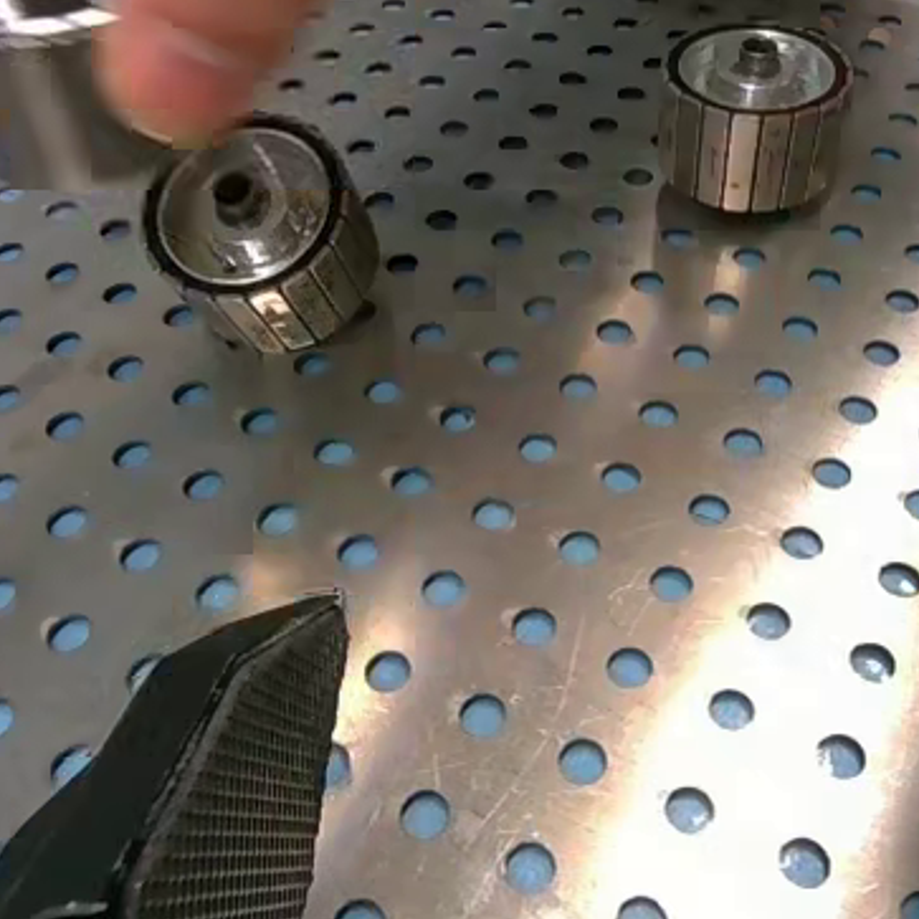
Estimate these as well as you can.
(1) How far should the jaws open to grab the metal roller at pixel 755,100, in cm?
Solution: Around 3.9 centimeters.
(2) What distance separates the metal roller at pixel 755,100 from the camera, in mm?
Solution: Around 212 millimeters.
